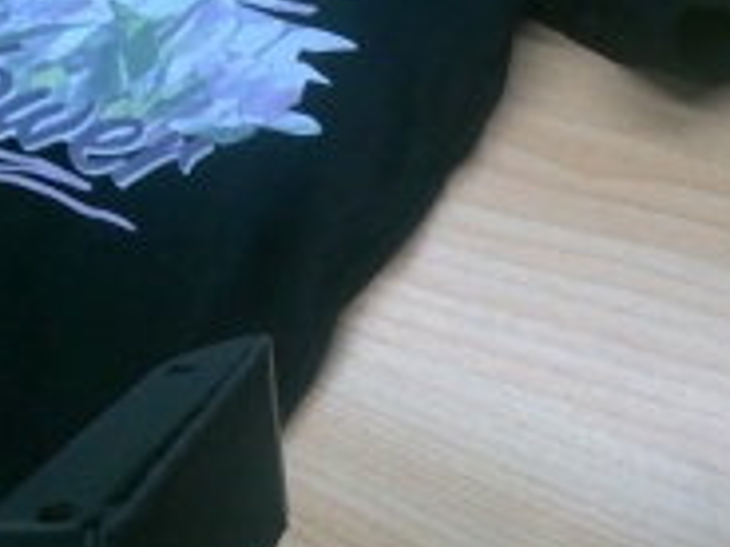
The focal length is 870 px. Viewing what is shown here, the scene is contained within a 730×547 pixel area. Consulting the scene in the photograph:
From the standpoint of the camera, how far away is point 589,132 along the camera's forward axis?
235 millimetres

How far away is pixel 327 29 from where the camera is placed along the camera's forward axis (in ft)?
0.857

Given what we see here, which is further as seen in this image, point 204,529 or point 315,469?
point 315,469

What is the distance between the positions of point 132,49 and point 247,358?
0.624ft

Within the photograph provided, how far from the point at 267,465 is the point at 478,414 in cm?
10.2

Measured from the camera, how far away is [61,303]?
22.2 cm

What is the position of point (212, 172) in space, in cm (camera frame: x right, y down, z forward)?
(-3.8, -2.6, 23.7)

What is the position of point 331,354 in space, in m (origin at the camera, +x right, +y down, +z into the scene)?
(-0.007, 0.019, 0.206)

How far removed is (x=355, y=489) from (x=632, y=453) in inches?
2.38

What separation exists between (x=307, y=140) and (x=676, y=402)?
118 millimetres

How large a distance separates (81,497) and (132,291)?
0.156 m

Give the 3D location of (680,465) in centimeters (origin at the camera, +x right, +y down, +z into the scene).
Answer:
(6.8, 4.2, 17.7)

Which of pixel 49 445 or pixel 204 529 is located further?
pixel 49 445

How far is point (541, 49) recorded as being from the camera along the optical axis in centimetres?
25.6

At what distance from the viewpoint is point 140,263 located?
22.6cm

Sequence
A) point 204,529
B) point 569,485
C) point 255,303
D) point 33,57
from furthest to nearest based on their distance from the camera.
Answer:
point 33,57, point 255,303, point 569,485, point 204,529

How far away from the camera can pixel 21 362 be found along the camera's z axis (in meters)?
0.214

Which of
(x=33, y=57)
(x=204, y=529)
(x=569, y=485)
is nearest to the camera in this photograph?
(x=204, y=529)

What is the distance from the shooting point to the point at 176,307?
21.7 centimetres

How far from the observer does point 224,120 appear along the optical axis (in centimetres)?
24.4

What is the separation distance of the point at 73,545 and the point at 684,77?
22.3 cm

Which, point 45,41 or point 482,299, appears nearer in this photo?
point 482,299

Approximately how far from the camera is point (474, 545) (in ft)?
0.574
